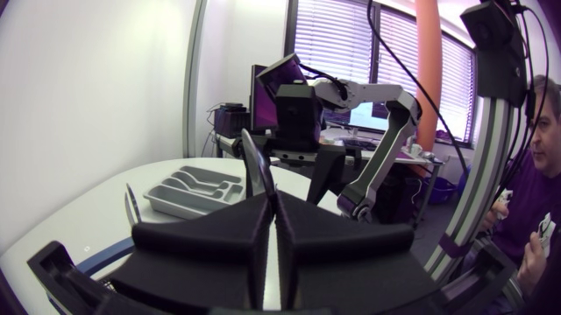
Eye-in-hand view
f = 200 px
the organizer at pixel x=175, y=208 observed depth: 0.49 meters
the point at x=115, y=114 distance to camera: 0.68 meters
estimated depth of the point at x=438, y=198: 1.81 meters
camera-to-point at x=412, y=36 distance: 2.03 meters
the point at x=138, y=80 depth value: 0.80 meters
the point at x=175, y=40 observed depth: 1.04 meters
the point at x=427, y=136 distance from lens: 1.74 meters
